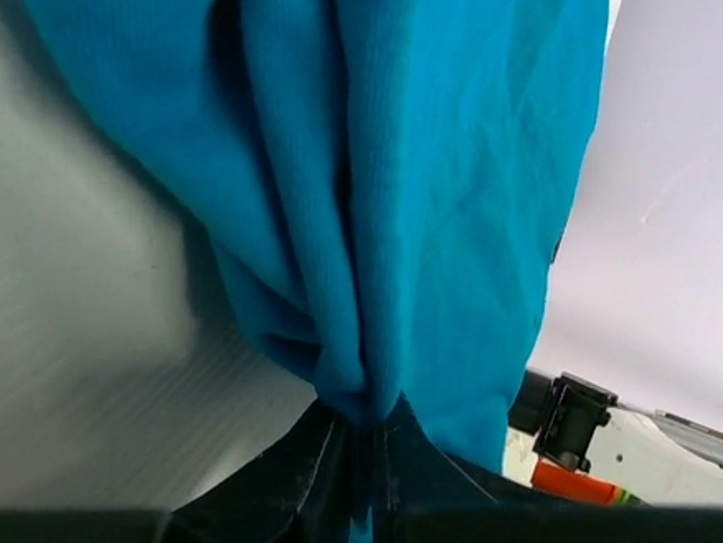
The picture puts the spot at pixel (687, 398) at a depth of 925 mm.
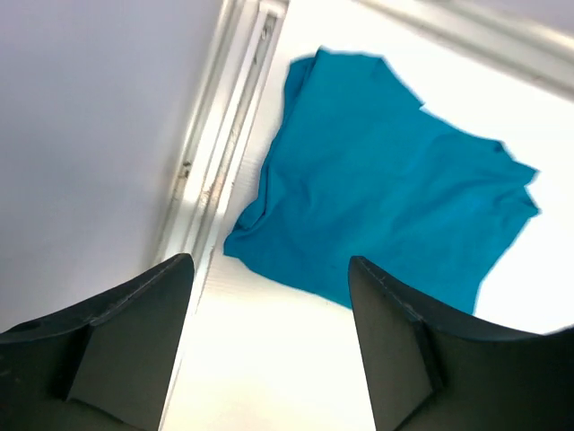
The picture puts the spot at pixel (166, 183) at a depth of 309 mm.
